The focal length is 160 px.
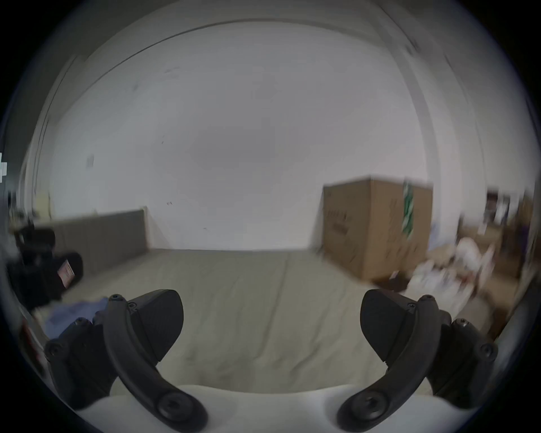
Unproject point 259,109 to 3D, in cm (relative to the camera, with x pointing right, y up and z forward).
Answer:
(-8.6, 88.6, 113.0)

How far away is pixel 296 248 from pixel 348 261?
51.7cm

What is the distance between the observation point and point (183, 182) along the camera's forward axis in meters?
1.15

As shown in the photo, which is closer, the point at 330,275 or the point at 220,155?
the point at 330,275

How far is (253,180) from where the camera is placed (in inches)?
46.69

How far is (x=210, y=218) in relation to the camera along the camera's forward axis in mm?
1186

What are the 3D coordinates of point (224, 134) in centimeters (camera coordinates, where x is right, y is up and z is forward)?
(-36.4, 65.5, 113.6)

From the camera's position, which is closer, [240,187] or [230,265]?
[230,265]

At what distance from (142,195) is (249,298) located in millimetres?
1272

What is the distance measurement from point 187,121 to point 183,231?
0.94m

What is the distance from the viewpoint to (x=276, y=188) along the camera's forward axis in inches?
47.30

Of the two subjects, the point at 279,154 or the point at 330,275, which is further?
the point at 279,154

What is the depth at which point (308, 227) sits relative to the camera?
1244 mm

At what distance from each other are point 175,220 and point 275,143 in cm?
101.7

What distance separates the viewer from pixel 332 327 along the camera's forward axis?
44.2 cm

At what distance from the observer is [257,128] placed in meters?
1.15

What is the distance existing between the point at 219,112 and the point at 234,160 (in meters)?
0.47

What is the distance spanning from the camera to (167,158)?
1116mm

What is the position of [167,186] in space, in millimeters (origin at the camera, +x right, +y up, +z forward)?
(-854, 249, 1138)

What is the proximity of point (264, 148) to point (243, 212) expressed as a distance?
52.7 centimetres

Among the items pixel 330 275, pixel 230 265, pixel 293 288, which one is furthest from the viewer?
pixel 230 265

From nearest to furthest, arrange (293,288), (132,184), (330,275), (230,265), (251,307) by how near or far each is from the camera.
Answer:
1. (251,307)
2. (293,288)
3. (330,275)
4. (230,265)
5. (132,184)

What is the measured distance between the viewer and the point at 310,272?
0.93 m
